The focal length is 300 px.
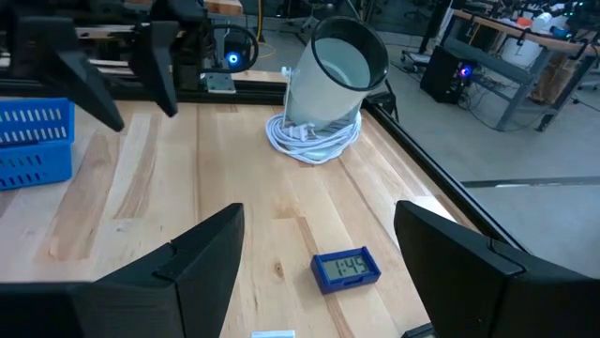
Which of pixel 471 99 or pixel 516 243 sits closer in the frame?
pixel 516 243

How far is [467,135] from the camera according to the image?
2.731m

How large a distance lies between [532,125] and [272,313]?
3.853 m

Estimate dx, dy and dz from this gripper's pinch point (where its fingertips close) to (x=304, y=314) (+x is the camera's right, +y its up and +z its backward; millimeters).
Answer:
(-5, -112, -162)

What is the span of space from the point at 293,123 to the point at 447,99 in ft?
10.708

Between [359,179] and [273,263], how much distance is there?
19.8 cm

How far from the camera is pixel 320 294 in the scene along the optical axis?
0.950 ft

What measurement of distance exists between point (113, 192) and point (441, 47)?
11.740ft

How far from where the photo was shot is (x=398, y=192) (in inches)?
17.40

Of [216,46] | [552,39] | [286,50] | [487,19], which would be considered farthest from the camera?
[286,50]

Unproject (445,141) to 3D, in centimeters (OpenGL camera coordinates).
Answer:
(124.6, 21.7, -257.2)

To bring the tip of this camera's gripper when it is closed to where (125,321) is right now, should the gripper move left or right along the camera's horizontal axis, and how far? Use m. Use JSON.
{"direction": "left", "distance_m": 0.036}

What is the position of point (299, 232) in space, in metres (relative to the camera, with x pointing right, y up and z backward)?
(0.001, -0.074, -0.348)

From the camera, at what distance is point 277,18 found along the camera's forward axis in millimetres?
4394

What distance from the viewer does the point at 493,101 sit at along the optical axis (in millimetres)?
3118

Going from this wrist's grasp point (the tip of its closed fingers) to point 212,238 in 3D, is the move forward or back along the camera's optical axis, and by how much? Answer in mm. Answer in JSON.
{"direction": "back", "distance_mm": 32}

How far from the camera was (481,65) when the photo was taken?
304.5cm

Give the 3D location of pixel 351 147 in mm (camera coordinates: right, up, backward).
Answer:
(89, 32, -519)

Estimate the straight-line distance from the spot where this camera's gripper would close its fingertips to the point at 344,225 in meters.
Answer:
0.269

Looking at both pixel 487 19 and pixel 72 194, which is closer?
pixel 72 194

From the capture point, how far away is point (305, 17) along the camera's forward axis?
4403 millimetres

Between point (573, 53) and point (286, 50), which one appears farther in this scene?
point (286, 50)

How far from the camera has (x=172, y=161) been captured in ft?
1.342

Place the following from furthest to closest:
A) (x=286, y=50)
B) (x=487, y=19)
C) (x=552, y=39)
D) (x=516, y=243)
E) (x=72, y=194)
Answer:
(x=286, y=50)
(x=487, y=19)
(x=552, y=39)
(x=516, y=243)
(x=72, y=194)

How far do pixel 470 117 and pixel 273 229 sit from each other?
10.930 ft

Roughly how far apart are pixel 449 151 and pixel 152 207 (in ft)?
8.255

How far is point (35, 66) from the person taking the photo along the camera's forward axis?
20.5cm
